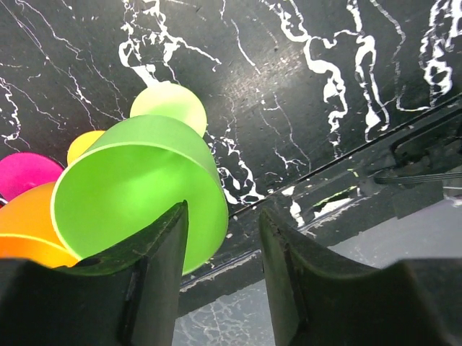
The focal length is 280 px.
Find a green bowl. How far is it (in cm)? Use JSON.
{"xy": [149, 163], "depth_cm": 19.9}
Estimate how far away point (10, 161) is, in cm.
28.5
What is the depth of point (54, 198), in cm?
12.6
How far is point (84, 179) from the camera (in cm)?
14.9
